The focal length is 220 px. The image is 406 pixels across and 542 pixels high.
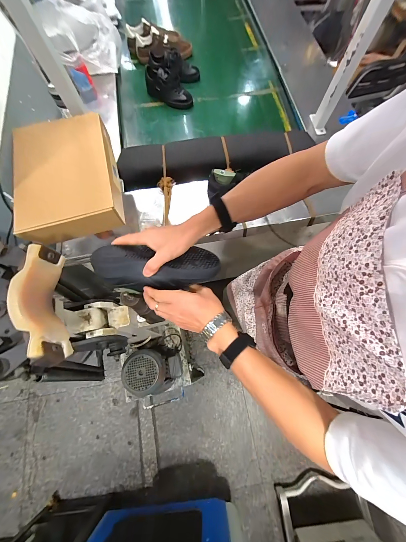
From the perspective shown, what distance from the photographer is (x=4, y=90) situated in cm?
66.0

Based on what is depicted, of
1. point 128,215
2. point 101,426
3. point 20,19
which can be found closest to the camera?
point 20,19

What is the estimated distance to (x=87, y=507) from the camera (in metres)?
0.97

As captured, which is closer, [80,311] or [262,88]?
[80,311]

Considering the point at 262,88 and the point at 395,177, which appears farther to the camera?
the point at 262,88

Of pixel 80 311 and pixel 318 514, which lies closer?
pixel 80 311

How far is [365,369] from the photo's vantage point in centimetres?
21.5

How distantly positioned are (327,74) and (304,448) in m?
1.47

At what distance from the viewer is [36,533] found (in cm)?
96.1

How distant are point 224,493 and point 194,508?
34.8 cm

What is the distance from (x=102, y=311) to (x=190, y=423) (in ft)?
2.90

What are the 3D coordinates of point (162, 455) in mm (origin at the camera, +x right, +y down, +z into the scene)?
(-204, 941, 1089)

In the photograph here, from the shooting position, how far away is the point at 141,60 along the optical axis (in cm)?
111.5

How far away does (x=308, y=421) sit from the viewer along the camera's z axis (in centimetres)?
27.4

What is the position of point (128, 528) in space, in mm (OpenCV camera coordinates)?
(-243, 839, 690)

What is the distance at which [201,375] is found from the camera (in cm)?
119.9

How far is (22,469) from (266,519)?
3.953ft

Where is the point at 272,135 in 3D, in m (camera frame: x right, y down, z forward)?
(0.267, -0.515, 0.854)

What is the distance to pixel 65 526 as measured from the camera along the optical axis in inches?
39.43

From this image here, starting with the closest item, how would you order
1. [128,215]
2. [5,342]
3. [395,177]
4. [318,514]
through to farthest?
[395,177], [5,342], [128,215], [318,514]

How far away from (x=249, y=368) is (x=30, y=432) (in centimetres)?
147.3

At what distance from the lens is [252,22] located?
1157 mm

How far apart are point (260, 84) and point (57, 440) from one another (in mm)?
2030
